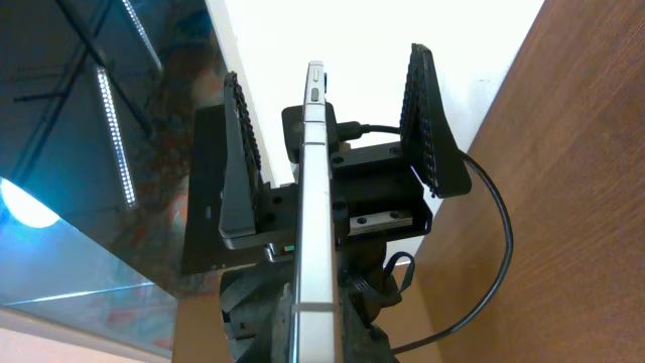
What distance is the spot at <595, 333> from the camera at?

371 mm

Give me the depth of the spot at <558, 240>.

408 mm

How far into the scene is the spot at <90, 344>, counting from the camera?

1016 mm

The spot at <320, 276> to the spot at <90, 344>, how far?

1284 mm

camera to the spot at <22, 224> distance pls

718 mm

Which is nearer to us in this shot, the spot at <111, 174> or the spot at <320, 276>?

the spot at <320, 276>

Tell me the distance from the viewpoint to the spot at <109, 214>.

2012 mm

